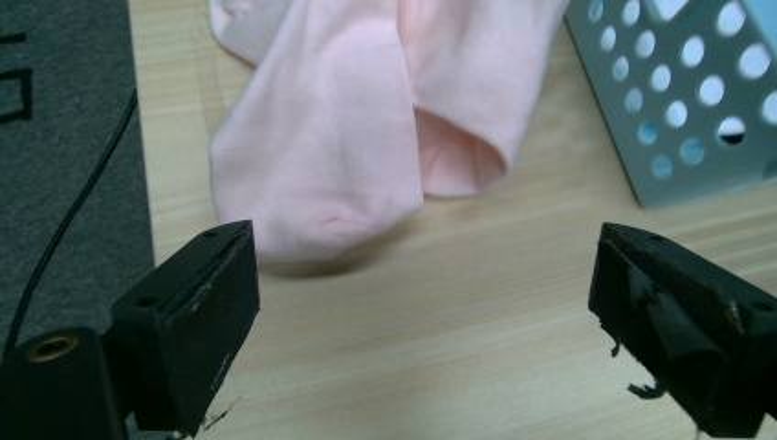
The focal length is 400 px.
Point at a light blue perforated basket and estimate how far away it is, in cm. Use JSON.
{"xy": [678, 55], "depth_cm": 13.8}
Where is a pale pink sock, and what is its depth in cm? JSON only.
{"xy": [314, 147], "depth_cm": 14.8}
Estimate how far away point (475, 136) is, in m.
0.145
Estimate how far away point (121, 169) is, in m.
0.817
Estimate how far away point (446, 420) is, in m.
0.152
